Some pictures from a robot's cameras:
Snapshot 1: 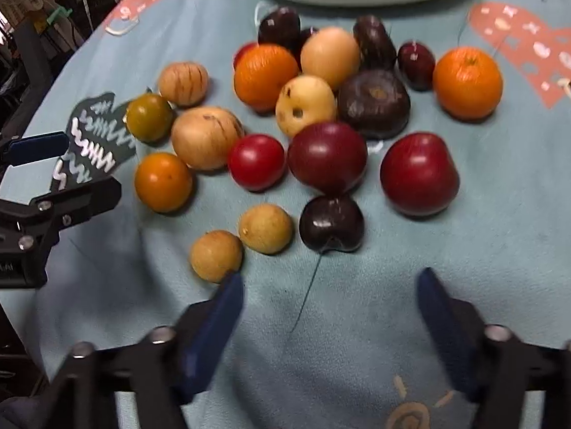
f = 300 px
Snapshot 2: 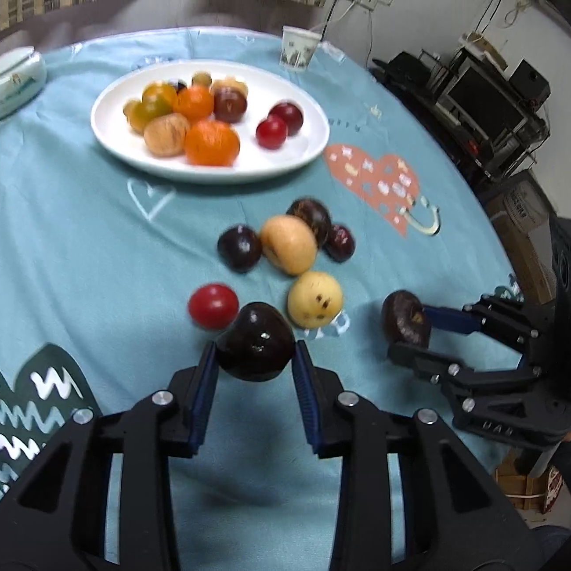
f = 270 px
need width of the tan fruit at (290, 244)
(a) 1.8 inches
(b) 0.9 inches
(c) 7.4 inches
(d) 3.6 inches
a
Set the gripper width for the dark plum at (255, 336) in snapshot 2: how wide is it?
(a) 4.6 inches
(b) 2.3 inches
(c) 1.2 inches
c
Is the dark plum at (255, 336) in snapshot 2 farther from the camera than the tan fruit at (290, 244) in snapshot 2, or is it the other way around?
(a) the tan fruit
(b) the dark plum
a
